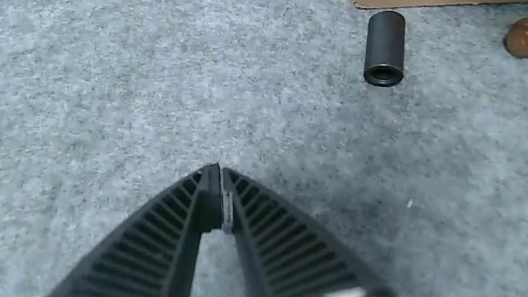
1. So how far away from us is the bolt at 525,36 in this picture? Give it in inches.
It's 8.1 inches away.
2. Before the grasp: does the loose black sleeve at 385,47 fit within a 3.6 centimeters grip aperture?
Yep
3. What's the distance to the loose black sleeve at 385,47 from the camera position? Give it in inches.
Around 7.9 inches.
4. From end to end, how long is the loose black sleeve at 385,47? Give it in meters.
Probably 0.038 meters.
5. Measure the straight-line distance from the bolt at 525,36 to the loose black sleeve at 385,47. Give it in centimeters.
They're about 7.1 centimeters apart.
